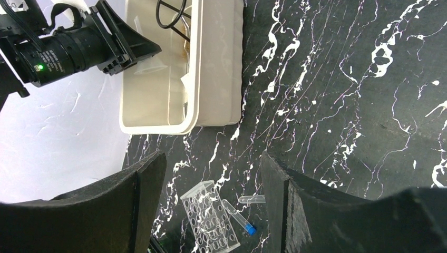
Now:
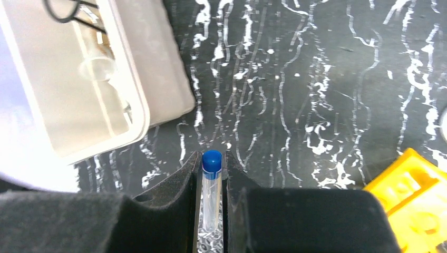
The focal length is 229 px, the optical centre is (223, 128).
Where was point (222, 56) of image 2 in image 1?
[273, 91]
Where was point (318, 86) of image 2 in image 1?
[344, 148]
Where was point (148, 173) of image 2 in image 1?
[181, 162]
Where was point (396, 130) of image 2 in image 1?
hidden
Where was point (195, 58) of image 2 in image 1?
[250, 84]
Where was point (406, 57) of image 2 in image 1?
[436, 155]
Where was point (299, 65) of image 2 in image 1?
[334, 123]
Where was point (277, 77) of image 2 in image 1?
[311, 126]
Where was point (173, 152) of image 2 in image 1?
[206, 153]
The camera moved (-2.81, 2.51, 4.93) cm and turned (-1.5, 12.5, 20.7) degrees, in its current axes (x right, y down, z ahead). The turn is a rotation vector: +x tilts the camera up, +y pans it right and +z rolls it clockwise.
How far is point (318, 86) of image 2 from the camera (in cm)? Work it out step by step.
In image 1: (344, 148)
Lens distortion: small
Corrected for the turn = (344, 148) rotated by (1.5, -12.5, -20.7) degrees = (285, 109)
Shift in x = 285 - 318 = -33 px
Pixels from centre = 285 - 223 = 62 px
Depth = (focal length · move right - pixels from centre · move ahead) / shift = (229 · (-2.81) - 62 · 4.93) / (-33) = (-643.49 - 305.66) / (-33) = -949.15 / (-33) = 28.8 cm
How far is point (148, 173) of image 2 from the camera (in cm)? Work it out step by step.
In image 1: (181, 162)
Lens distortion: small
Corrected for the turn = (181, 162) rotated by (1.5, -12.5, -20.7) degrees = (143, 180)
Shift in y = 180 - 173 = 7 px, too small to triangulate
Depth ≈ 45.9 cm
